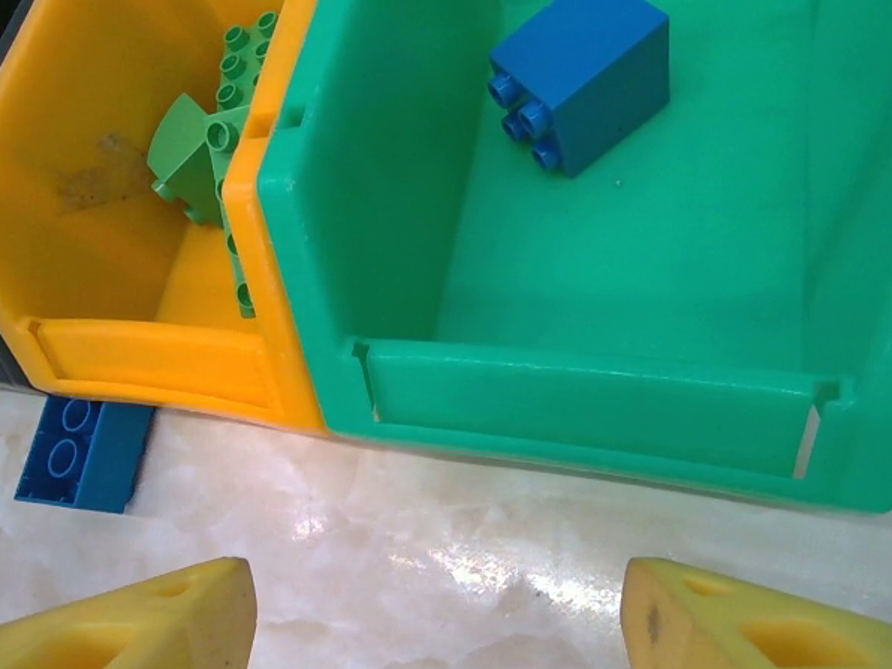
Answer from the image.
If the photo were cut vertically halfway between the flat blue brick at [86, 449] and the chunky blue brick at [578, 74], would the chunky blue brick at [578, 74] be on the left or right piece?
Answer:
right
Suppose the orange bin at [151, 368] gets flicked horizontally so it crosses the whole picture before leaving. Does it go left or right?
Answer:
right
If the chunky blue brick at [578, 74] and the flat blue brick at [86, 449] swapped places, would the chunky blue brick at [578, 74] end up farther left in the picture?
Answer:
yes
